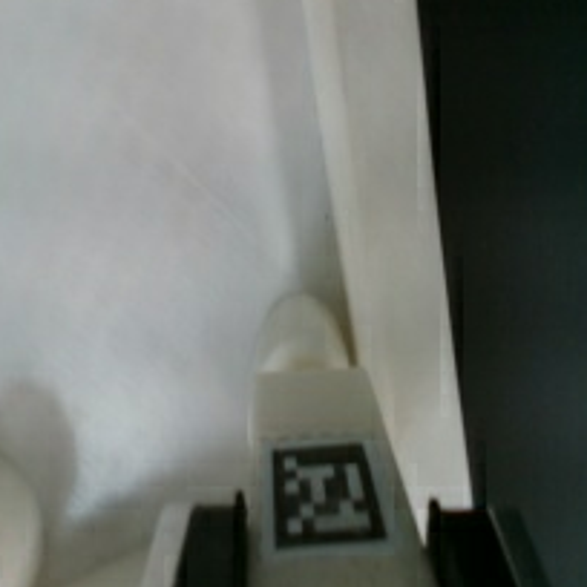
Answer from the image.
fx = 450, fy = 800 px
[request] Calculate the distance from pixel (576,571) to pixel (329,122). (in centimeters)
[reply] 14.6 centimetres
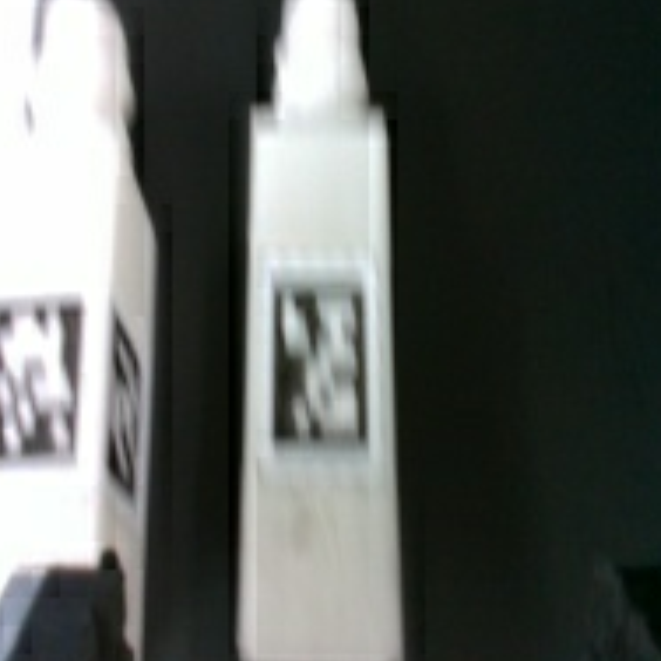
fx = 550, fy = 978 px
[request] Calculate the distance from pixel (395,395) to pixel (437,652). (in centimeters)
[reply] 3.7 centimetres
